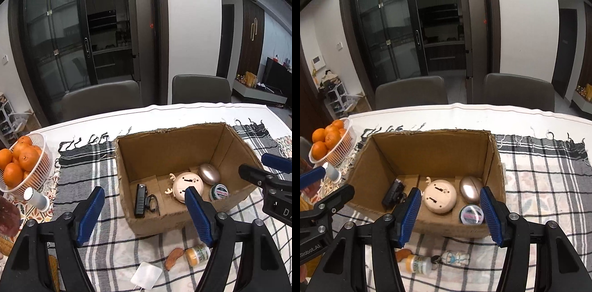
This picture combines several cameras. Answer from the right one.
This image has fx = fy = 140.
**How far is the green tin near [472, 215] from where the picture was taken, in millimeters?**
The camera sees the green tin near [472, 215] at a depth of 230 mm.

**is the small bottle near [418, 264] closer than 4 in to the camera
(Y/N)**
N

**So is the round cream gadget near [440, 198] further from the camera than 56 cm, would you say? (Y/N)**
N

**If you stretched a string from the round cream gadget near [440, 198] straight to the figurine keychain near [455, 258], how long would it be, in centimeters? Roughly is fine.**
The round cream gadget near [440, 198] and the figurine keychain near [455, 258] sit about 12 cm from each other.

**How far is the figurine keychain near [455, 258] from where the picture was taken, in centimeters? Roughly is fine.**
The figurine keychain near [455, 258] lies at roughly 19 cm from the camera.

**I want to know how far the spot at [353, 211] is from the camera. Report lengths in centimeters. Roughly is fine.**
From the viewpoint of this photo, the spot at [353, 211] is 29 cm away.

